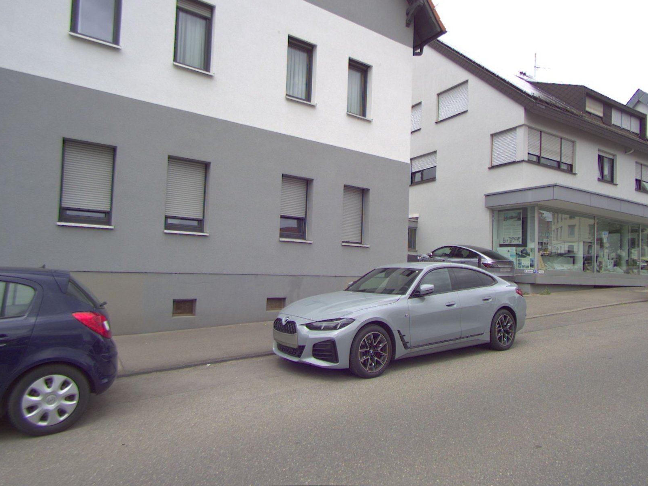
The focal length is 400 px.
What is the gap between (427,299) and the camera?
5853 millimetres

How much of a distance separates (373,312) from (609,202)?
51.7 feet

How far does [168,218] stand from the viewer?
8299 millimetres

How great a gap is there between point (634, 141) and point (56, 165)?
23.7m

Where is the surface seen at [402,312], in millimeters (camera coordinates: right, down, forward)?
(1092, 926, 5582)

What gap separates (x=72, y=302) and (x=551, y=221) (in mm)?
17888

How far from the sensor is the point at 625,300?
12.9 meters

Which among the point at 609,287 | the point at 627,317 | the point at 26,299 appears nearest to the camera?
the point at 26,299

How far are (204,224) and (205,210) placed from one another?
0.27 meters

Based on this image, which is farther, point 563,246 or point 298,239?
point 563,246

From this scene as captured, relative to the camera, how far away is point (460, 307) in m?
6.20

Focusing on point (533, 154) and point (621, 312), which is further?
point (533, 154)

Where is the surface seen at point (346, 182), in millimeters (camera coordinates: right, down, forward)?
(574, -1521, 10459)

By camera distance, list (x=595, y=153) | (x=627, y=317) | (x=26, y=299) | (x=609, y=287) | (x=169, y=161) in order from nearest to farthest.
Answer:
(x=26, y=299) → (x=169, y=161) → (x=627, y=317) → (x=609, y=287) → (x=595, y=153)

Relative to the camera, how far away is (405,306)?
18.2ft

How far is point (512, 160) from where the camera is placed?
636 inches

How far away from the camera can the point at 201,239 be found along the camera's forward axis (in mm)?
8266

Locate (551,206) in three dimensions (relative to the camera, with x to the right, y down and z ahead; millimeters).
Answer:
(9648, -1481, 17131)

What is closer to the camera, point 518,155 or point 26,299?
point 26,299

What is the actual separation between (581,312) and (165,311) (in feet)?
33.0

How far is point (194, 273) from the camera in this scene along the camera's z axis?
8.18 meters

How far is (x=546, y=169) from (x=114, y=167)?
16239 millimetres

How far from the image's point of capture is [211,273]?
841 centimetres
